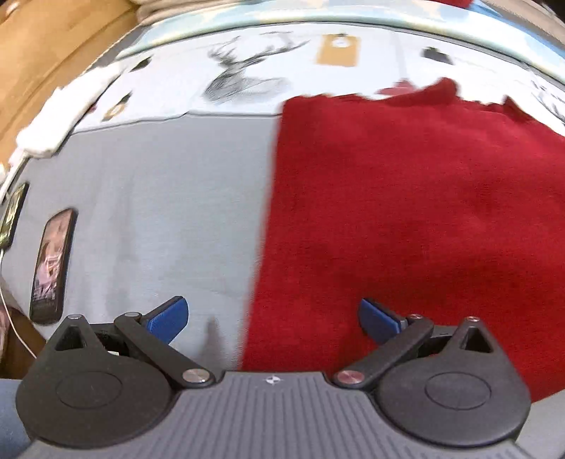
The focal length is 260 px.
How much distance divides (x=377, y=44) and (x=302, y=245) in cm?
38.7

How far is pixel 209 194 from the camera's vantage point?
251 millimetres

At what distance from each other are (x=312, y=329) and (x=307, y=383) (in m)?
0.117

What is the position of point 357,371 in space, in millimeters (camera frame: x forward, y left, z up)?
(62, -22, -37)

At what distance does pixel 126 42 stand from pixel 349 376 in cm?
106.2

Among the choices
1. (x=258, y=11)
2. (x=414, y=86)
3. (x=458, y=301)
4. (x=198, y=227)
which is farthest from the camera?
(x=258, y=11)

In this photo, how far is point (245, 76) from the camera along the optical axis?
0.335 meters

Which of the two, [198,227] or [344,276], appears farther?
[198,227]

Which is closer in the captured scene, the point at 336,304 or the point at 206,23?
the point at 336,304

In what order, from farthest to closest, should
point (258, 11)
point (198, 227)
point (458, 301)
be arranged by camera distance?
point (258, 11) > point (198, 227) > point (458, 301)

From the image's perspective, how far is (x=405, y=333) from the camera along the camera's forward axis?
80mm

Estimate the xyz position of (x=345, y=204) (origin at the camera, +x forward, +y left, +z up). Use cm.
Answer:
(19.9, -5.4, 2.3)

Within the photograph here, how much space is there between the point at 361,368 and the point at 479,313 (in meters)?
0.152

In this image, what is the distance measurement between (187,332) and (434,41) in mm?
598

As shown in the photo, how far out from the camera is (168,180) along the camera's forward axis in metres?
0.272

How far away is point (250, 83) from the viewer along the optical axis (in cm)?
32.4

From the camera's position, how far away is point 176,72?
1.302 ft

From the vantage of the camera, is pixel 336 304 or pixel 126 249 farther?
pixel 126 249

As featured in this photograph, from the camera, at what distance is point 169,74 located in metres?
0.398

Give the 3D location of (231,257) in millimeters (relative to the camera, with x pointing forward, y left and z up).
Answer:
(218, 38, -19)

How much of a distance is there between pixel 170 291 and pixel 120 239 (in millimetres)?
99

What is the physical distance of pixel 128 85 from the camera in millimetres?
429

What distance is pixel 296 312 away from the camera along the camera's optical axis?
0.583 feet
